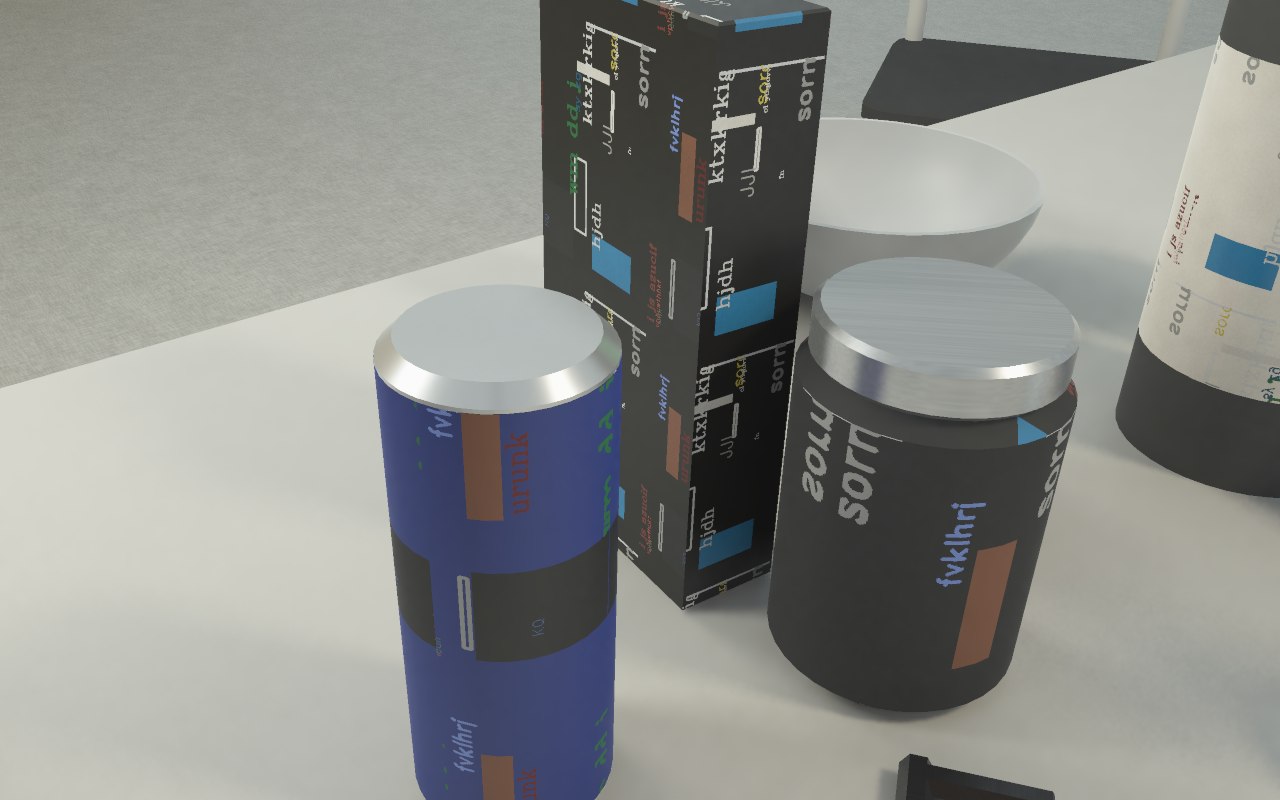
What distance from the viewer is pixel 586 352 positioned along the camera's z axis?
0.24 m

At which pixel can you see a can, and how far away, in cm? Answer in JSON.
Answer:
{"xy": [504, 537], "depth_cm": 24.4}

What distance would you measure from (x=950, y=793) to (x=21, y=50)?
3.76m

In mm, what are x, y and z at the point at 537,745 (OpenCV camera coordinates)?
(-24, 82, 277)

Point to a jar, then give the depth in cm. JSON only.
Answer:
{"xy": [918, 478], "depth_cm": 29.1}

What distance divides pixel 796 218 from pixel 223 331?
0.31 m

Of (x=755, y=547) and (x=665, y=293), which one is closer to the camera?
(x=665, y=293)

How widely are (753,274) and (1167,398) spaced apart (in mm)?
212

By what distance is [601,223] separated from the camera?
1.148ft

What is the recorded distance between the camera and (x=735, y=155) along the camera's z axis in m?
0.30

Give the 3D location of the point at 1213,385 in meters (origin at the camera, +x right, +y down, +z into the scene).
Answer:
(0.211, -0.005, 0.428)

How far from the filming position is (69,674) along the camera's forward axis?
342mm

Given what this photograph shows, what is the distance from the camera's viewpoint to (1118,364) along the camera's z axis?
20.69 inches

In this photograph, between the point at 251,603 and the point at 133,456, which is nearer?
the point at 251,603

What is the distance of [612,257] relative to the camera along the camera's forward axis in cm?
35.0

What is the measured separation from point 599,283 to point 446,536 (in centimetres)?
13.5

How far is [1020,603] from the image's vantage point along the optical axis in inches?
12.91

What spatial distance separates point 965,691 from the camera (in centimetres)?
33.1

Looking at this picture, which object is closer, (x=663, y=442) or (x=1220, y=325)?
(x=663, y=442)
